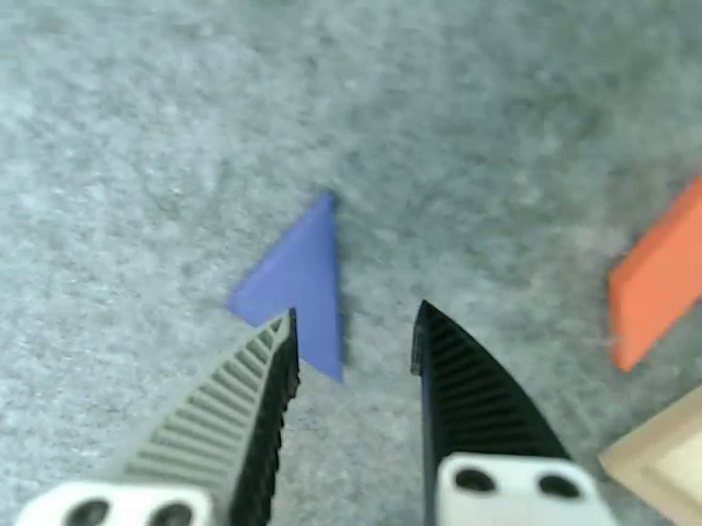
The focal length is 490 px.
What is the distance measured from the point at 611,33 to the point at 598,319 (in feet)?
0.291

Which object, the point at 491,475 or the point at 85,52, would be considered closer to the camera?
the point at 491,475

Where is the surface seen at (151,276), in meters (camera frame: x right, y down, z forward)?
(-0.061, 0.004, 0.154)

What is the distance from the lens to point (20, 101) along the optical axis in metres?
0.130

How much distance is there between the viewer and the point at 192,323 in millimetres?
162

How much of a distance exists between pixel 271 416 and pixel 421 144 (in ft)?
0.276

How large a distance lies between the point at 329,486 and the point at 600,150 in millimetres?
155

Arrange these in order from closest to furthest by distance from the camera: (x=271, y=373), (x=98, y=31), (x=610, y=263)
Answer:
(x=271, y=373) < (x=98, y=31) < (x=610, y=263)

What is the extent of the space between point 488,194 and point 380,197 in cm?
3.2

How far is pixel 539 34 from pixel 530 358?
0.104 meters

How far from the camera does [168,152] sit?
0.451 ft

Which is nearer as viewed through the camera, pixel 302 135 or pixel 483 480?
pixel 483 480

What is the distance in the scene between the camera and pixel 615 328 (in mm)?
166

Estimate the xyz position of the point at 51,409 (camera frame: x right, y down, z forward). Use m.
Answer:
(-0.106, 0.051, 0.176)

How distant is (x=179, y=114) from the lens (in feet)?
0.436

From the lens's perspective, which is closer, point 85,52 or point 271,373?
point 271,373

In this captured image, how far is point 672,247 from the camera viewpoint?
14.7 centimetres

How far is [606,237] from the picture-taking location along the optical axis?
15.3cm

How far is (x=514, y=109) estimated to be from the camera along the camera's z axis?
135 millimetres

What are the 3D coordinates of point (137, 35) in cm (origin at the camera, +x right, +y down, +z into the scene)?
(-5.3, -5.7, 12.4)

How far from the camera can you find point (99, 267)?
0.499ft

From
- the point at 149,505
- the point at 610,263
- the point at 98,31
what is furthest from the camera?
the point at 610,263

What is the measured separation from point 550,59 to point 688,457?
168 millimetres
